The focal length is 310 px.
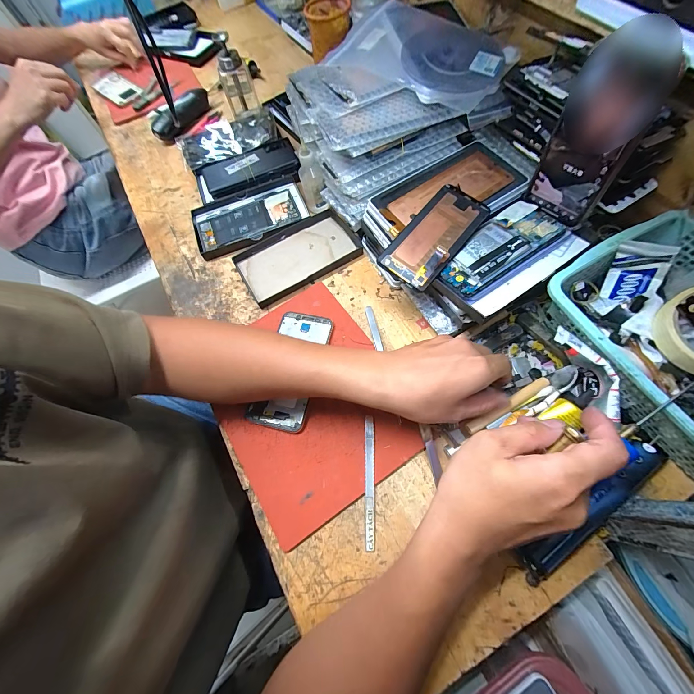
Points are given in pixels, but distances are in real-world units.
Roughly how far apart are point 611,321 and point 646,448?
5.14 inches

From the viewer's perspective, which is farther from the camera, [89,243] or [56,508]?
[89,243]

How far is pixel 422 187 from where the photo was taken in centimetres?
39.8

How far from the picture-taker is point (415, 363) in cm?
28.2

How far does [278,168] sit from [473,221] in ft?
1.11

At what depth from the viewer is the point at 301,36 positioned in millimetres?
687

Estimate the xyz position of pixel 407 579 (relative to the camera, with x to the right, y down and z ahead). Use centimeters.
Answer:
(4.3, 16.7, 22.0)

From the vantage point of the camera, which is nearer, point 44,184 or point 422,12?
point 422,12

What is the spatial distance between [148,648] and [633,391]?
17.52 inches

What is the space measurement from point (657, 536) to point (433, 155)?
45.7 centimetres

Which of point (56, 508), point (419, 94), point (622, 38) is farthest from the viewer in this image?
point (419, 94)

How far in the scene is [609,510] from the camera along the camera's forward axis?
0.28 m

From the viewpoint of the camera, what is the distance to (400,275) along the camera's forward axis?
13.57 inches

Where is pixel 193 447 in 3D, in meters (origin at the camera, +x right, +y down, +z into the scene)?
(-0.184, 0.120, 0.369)

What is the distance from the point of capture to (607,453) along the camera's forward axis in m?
0.20

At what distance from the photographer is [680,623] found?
0.33 meters

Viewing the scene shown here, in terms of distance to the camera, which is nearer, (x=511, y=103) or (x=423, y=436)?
(x=423, y=436)

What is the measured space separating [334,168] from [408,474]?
1.281ft

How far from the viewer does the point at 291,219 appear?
477mm

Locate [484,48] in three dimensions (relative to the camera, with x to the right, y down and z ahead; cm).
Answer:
(16.3, -35.4, 36.5)

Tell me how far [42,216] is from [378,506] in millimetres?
888

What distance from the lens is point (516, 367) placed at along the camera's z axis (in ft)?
1.17

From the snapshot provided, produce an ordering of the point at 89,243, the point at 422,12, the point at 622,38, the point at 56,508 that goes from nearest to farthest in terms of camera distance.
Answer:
the point at 56,508 → the point at 622,38 → the point at 422,12 → the point at 89,243
